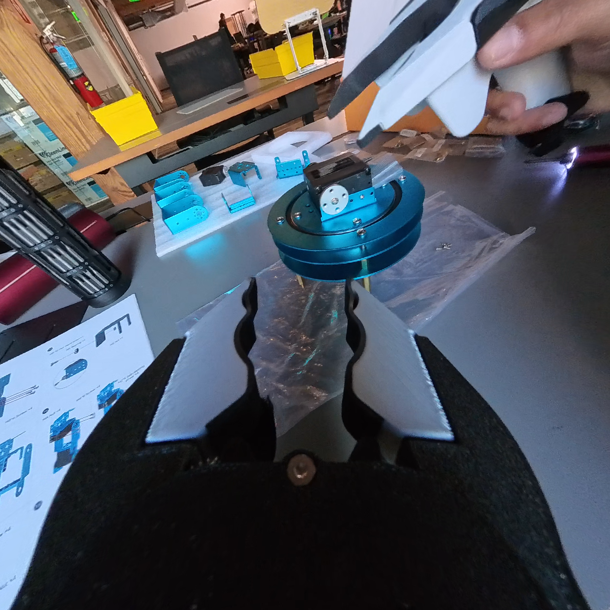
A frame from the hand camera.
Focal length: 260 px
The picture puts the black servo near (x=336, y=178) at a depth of 17.2cm.
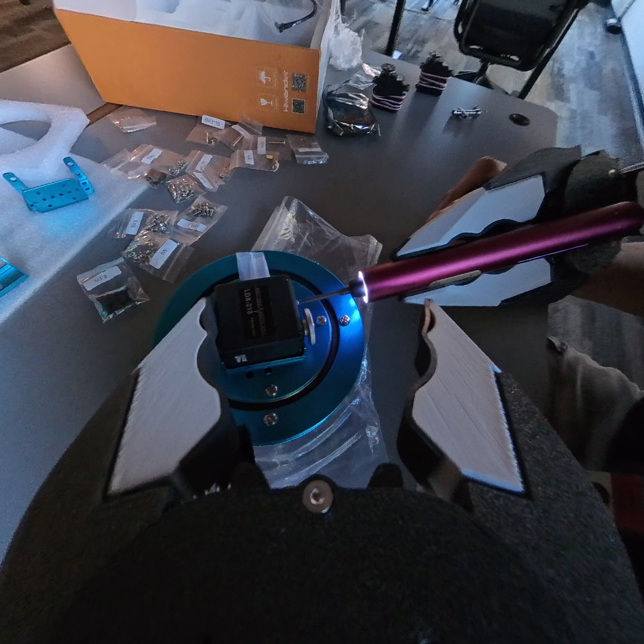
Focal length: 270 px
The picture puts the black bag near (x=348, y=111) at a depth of 37.5cm.
